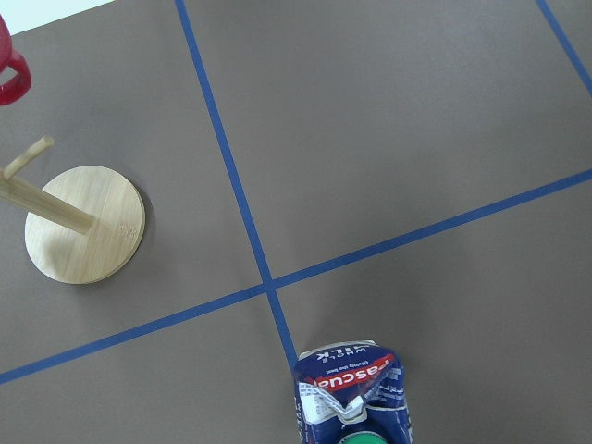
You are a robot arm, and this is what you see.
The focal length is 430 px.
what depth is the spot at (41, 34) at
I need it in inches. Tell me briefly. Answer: The estimated depth of the spot at (41, 34) from the camera is 20.4 in.
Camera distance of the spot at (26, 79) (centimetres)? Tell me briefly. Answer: The spot at (26, 79) is at a depth of 23.9 cm.
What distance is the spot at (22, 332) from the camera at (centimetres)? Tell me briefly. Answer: Measured from the camera, the spot at (22, 332) is 43.2 cm away.
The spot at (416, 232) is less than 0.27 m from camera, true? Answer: no
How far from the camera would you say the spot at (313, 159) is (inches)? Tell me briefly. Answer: Relative to the camera, the spot at (313, 159) sits at a depth of 18.1 in.
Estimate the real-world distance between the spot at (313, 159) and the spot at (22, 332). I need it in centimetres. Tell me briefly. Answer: The 3D distance between the spot at (313, 159) and the spot at (22, 332) comes to 34.5 cm.
